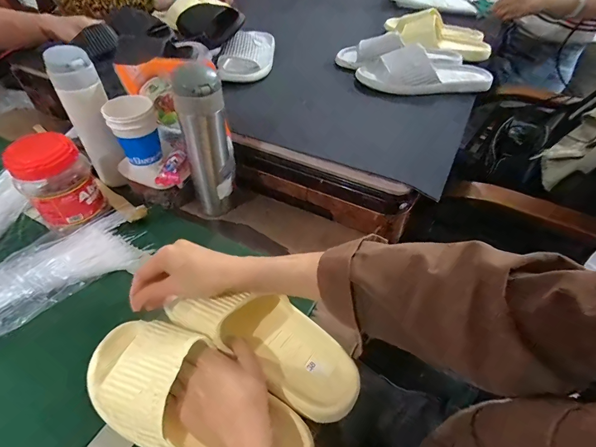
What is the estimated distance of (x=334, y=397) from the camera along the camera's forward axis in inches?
13.78

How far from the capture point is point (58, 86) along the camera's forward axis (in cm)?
49.7

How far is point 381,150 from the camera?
740 mm

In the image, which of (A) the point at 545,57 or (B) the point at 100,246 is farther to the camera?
(A) the point at 545,57

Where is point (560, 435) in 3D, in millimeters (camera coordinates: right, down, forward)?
(162, 131, 206)

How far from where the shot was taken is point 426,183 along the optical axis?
2.373 feet

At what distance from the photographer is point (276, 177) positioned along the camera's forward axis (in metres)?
0.574

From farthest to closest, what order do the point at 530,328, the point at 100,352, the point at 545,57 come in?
the point at 545,57 > the point at 100,352 > the point at 530,328

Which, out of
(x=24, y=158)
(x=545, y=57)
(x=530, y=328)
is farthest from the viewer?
(x=545, y=57)

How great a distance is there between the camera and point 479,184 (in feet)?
2.286

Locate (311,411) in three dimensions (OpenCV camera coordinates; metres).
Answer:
(0.014, 0.192, 0.340)

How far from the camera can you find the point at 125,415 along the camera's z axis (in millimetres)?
317

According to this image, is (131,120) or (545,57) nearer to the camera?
(131,120)

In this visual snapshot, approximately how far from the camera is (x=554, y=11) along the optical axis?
94.1cm

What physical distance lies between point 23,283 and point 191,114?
30.8 cm

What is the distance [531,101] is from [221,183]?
105.6 centimetres

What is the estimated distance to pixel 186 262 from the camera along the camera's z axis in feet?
1.183

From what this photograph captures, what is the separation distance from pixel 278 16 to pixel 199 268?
1168 mm

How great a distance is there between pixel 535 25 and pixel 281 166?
3.306 ft

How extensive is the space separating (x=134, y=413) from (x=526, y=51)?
1.468 meters

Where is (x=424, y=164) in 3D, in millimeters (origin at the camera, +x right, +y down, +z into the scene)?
(265, -125, 697)

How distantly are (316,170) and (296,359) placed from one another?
0.279 metres

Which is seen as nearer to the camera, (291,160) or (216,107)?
(216,107)
